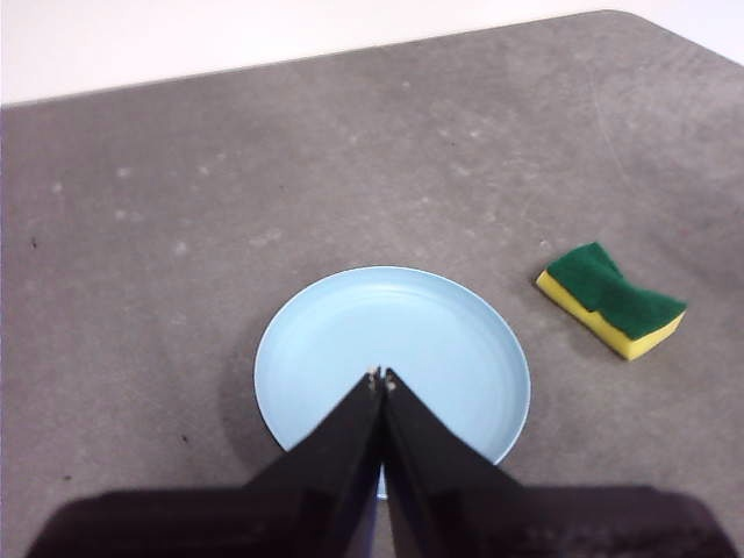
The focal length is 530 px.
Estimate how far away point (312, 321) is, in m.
0.43
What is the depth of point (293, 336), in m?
0.42
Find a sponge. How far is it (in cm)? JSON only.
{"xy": [631, 319], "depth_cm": 42.8}
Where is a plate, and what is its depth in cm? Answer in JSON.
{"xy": [412, 322], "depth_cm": 44.4}
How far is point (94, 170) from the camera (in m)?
0.57
